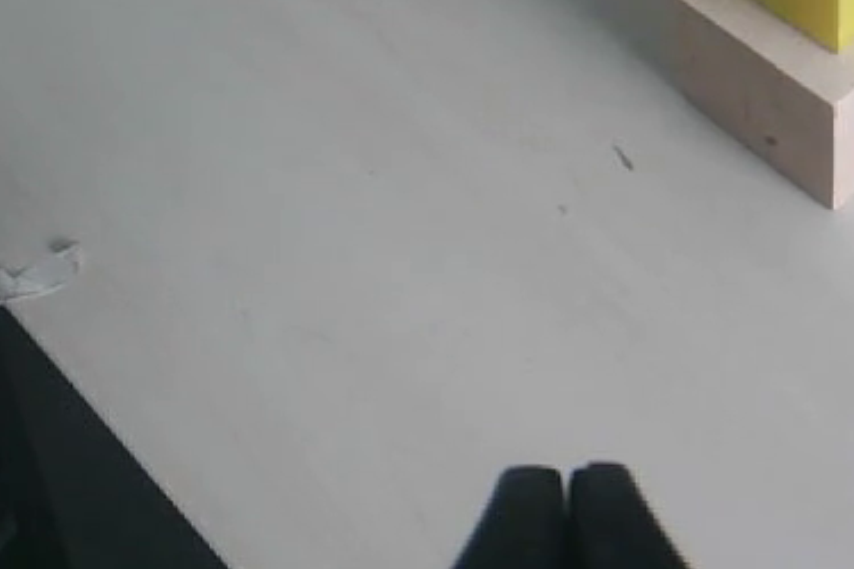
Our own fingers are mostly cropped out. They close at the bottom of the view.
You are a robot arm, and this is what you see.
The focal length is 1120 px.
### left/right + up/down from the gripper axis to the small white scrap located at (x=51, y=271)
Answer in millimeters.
Move the gripper 214mm to the left and 110mm down.

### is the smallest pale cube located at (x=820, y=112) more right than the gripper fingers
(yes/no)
Yes

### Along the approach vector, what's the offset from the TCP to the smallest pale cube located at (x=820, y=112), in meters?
0.252m or so.

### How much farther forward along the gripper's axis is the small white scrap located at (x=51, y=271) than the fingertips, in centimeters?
35.3cm from the fingertips.

